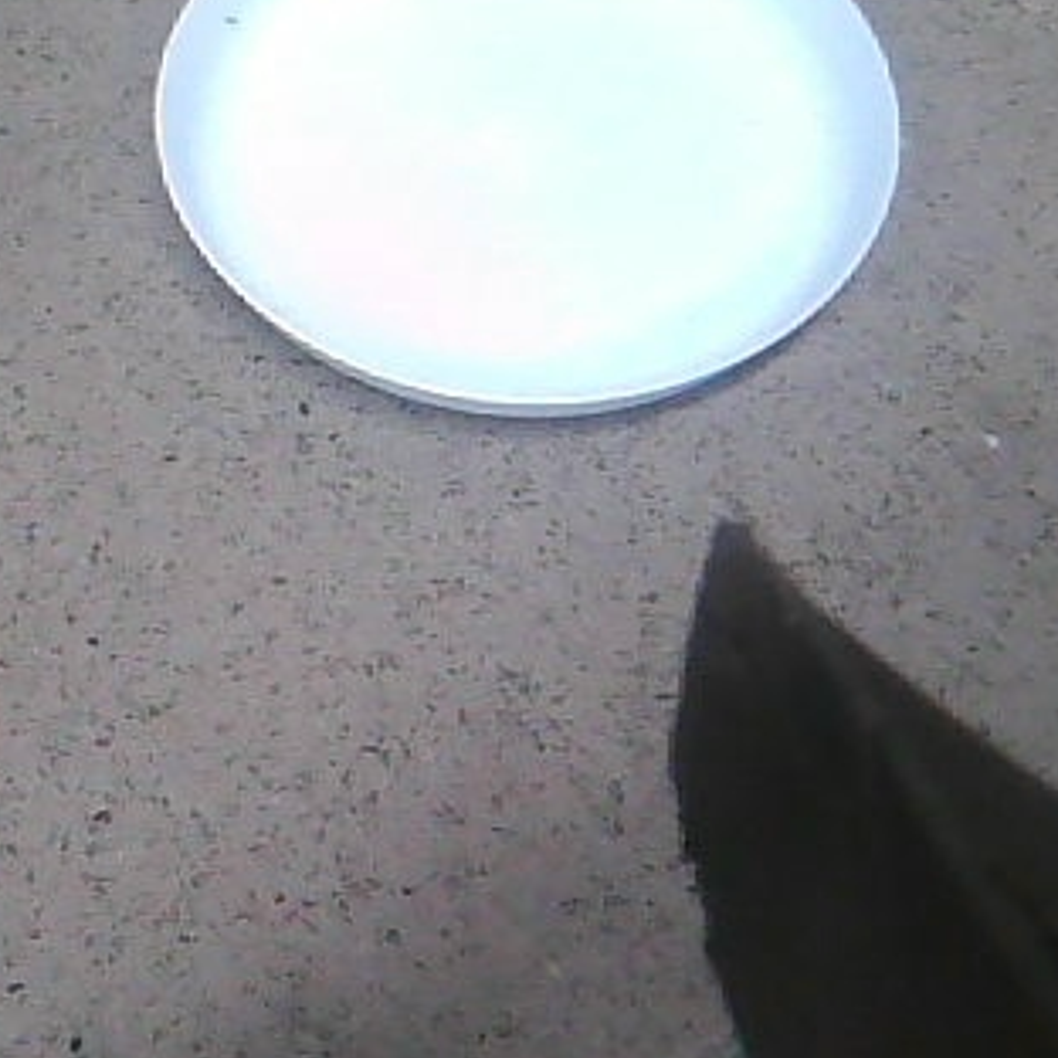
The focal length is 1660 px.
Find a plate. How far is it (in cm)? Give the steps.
Pixel: (527, 130)
Endpoints: (157, 133), (896, 133)
Size in pixels = 896 − 157 = 739 px
True size ≈ 18.1 cm
Depth = focal length × true size ÷ size in pixels = 1660 × 18.1 ÷ 739 = 40.7 cm
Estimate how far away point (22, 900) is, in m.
0.322
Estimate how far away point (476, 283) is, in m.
0.398
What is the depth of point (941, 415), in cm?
37.9
